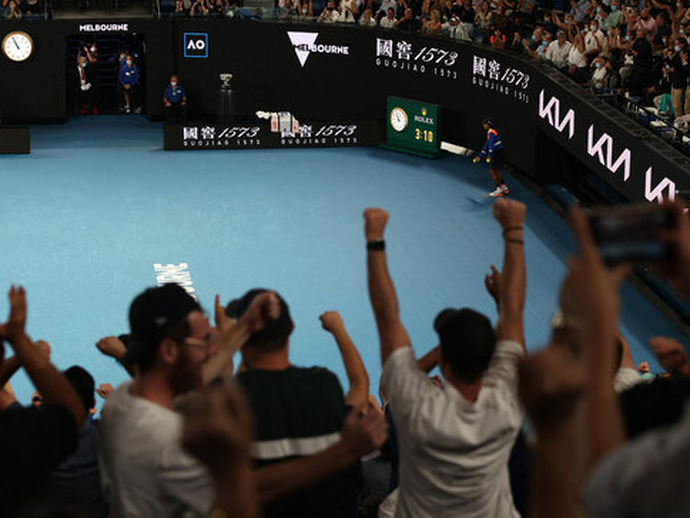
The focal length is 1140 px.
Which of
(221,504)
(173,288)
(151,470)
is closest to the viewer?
(221,504)

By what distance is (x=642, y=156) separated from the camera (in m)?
18.9

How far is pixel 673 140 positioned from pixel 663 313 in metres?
2.85

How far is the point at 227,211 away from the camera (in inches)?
954

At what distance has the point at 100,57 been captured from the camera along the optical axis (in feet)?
111

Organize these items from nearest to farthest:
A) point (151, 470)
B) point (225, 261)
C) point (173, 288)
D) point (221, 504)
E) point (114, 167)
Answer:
point (221, 504)
point (151, 470)
point (173, 288)
point (225, 261)
point (114, 167)

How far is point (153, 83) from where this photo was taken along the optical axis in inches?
1287

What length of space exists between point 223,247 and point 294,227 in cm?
195

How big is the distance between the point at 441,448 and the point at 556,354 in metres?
2.14

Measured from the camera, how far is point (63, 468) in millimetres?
5089

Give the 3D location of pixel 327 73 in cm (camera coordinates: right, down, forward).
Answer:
(-50, -512, 3147)

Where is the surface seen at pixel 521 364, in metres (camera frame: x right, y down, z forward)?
(0.40, 0.24, 2.59)

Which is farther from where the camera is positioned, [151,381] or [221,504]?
[151,381]

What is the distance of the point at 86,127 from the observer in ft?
106

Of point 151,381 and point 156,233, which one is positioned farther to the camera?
point 156,233

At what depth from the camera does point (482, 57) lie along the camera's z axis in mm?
27384

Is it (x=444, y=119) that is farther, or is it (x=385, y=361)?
(x=444, y=119)

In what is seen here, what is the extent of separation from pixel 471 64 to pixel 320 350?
42.0ft

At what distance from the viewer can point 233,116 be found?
107ft

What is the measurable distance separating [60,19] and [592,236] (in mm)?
30866

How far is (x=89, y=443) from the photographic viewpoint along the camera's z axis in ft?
17.1

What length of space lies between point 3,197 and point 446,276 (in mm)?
10467

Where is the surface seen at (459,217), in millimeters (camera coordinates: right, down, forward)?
(2391, -863, 23898)
